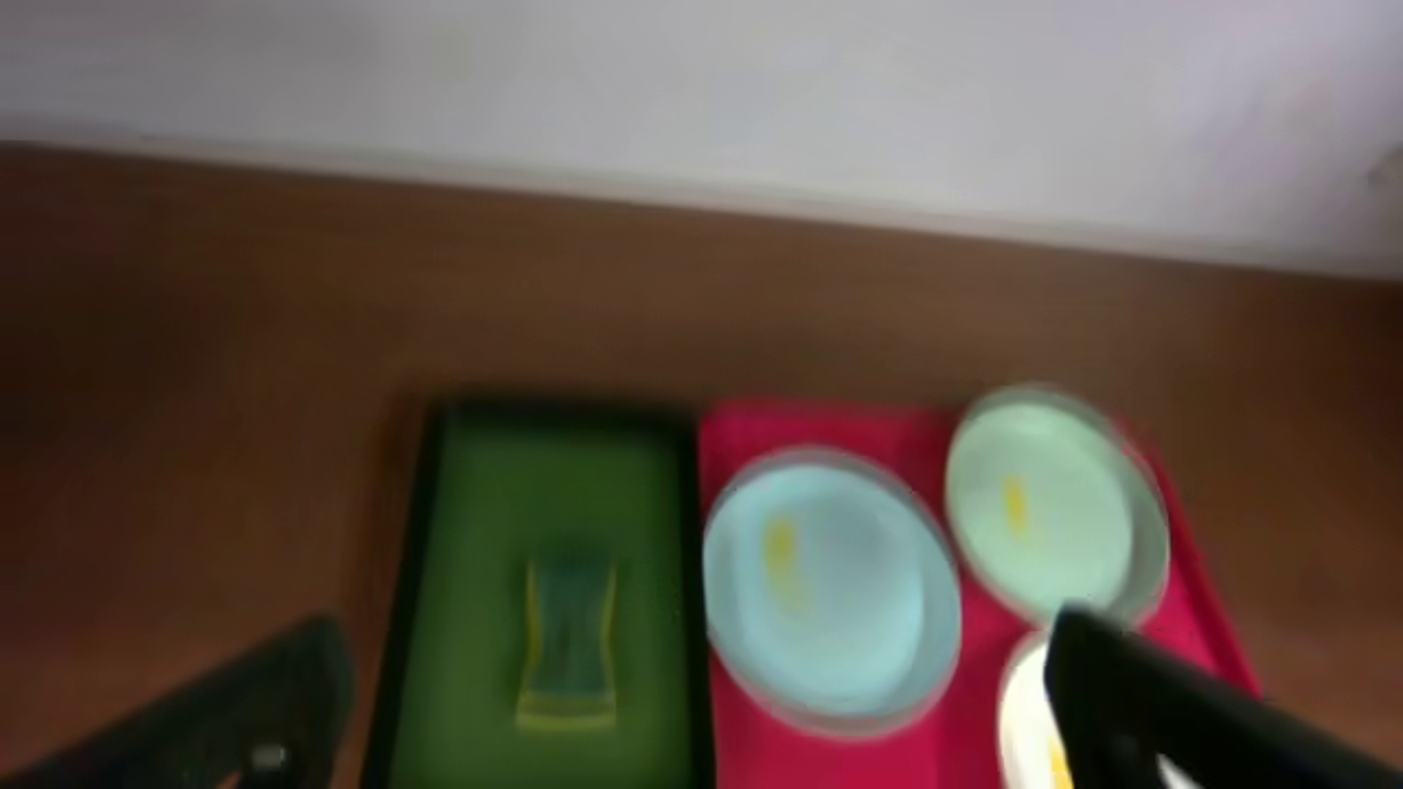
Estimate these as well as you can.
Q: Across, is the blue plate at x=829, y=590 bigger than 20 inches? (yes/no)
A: no
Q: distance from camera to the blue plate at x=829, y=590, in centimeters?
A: 50.3 centimeters
